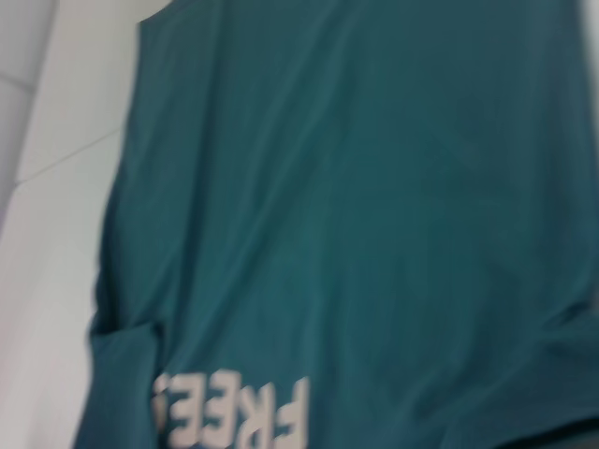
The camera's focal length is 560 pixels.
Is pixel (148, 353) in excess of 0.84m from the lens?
No
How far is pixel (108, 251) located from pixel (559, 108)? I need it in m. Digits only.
0.456
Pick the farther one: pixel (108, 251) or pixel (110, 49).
pixel (110, 49)
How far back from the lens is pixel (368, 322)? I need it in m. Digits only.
0.338
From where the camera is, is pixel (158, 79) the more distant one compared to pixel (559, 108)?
Yes
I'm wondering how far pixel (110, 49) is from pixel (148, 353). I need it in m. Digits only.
0.504
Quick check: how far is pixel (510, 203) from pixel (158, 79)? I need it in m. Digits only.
0.470
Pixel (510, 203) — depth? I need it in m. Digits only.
0.300
